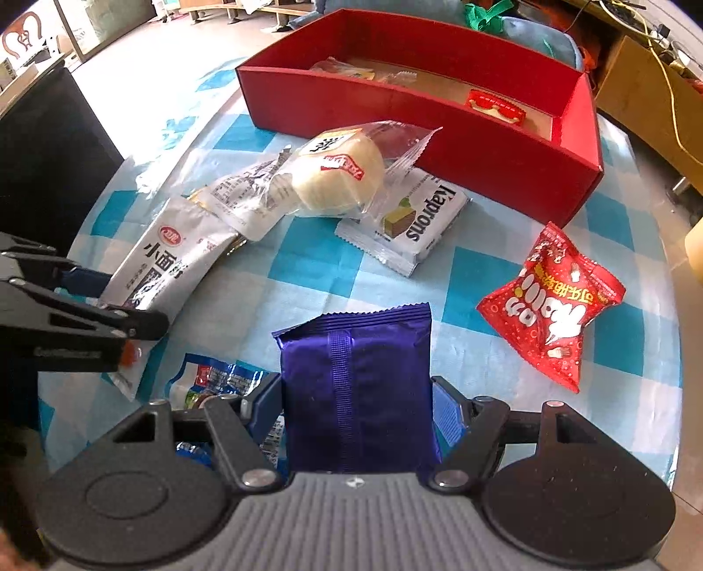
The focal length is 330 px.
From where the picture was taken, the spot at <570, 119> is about 0.227m away.
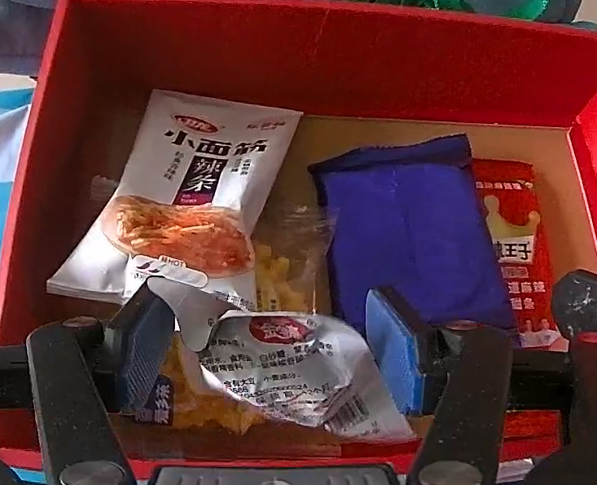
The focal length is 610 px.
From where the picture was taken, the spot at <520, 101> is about 0.297m away.
